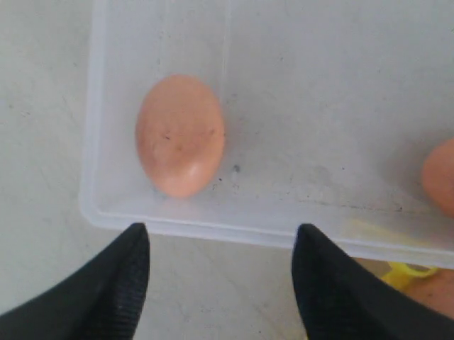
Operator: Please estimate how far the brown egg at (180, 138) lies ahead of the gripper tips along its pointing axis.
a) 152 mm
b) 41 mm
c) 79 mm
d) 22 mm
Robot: b
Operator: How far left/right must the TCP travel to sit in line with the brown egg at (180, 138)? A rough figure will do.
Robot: 18 mm left
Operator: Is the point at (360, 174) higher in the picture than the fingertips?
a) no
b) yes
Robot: b
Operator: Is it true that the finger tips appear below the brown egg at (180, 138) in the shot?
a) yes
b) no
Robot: a
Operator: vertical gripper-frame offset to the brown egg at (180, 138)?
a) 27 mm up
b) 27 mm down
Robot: a
